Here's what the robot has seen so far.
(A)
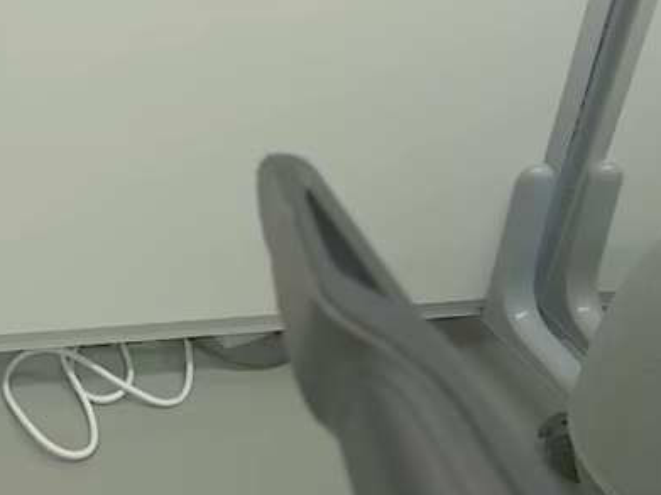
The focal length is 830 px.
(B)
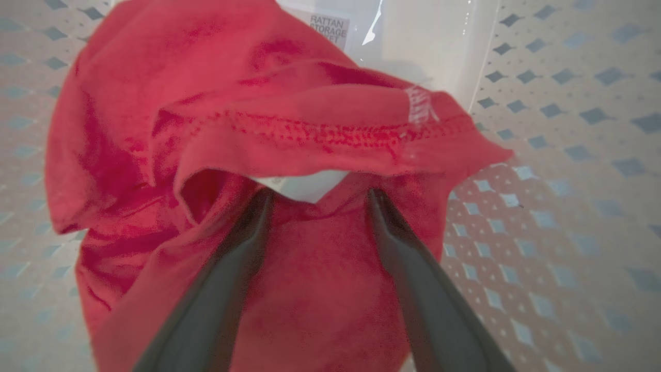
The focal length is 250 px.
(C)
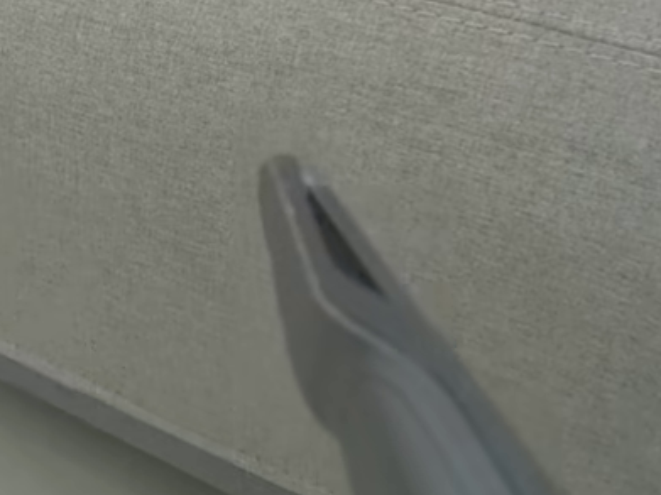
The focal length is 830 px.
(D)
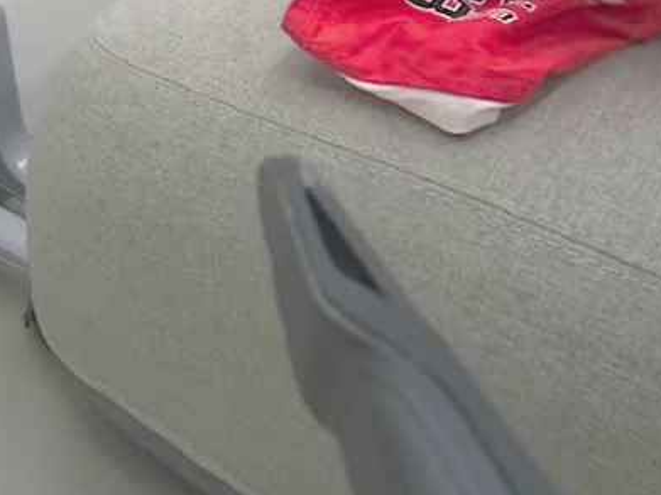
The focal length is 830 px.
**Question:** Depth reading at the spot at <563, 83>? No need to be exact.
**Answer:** 38 cm

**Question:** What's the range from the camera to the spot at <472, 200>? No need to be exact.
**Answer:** 35 cm

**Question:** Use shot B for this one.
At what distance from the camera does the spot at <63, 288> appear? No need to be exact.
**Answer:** 12 cm

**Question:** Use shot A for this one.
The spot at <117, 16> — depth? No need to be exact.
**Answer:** 66 cm

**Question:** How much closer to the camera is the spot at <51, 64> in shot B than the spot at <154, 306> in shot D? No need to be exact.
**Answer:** 33 cm

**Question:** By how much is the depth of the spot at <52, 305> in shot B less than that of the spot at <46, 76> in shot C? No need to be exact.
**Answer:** 17 cm

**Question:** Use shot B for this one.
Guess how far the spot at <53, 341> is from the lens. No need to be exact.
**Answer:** 10 cm

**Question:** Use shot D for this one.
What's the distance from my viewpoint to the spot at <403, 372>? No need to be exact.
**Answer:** 8 cm

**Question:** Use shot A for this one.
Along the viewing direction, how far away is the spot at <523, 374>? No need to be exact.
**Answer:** 101 cm

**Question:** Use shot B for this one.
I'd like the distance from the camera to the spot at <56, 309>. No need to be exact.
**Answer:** 11 cm

